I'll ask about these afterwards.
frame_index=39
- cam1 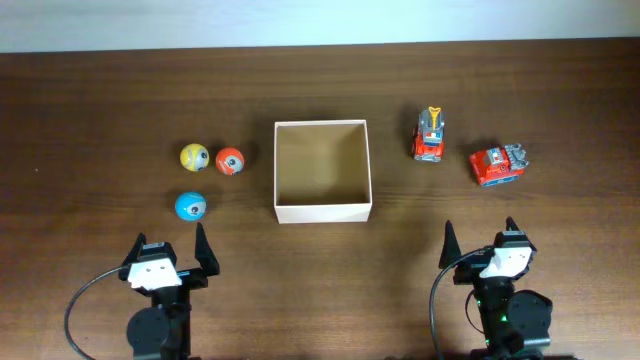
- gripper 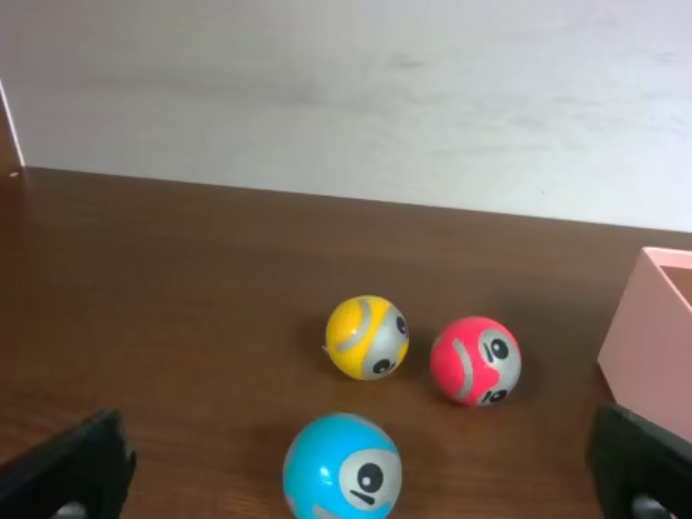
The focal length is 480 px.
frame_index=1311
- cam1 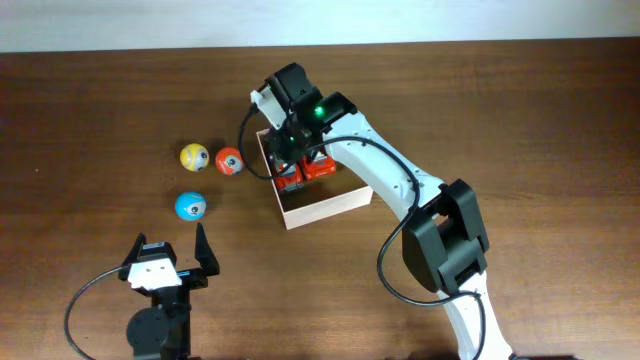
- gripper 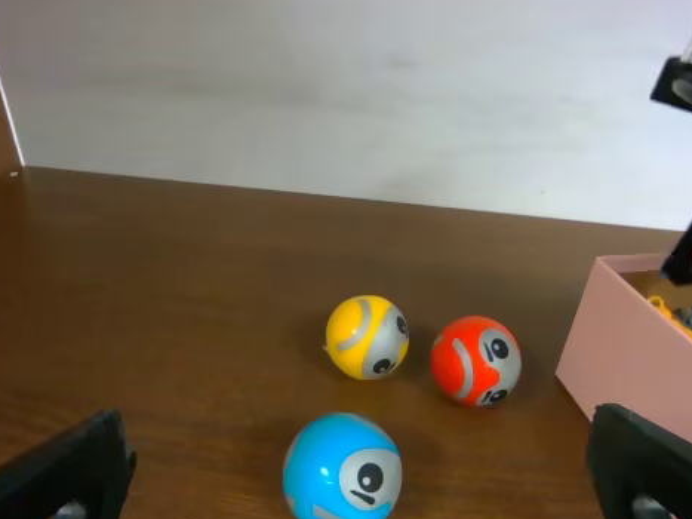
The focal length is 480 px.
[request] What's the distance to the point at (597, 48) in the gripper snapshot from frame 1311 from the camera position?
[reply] 51.3 cm
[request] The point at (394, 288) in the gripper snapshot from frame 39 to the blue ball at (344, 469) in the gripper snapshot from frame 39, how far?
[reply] 25.3 cm
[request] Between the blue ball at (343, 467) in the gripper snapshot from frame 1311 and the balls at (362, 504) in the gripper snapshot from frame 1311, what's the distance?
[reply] 1.8 cm
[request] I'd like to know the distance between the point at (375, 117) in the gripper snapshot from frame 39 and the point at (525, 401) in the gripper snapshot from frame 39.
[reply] 39.4 cm
